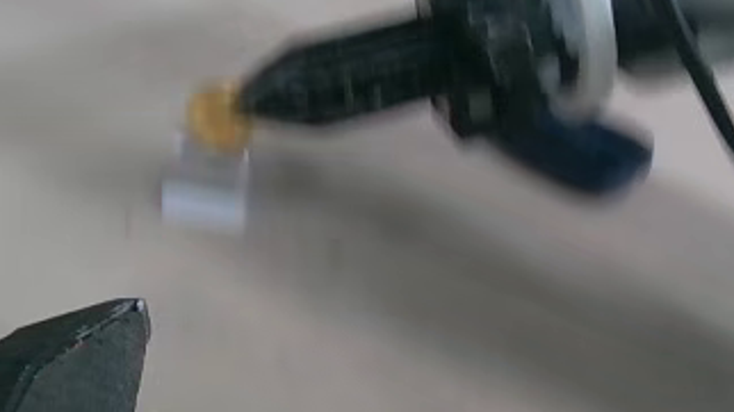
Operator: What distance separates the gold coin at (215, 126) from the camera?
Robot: Measured from the camera, the gold coin at (215, 126) is 30.2 cm away.
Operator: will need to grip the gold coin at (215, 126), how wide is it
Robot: The gold coin at (215, 126) is roughly 2.0 cm across.
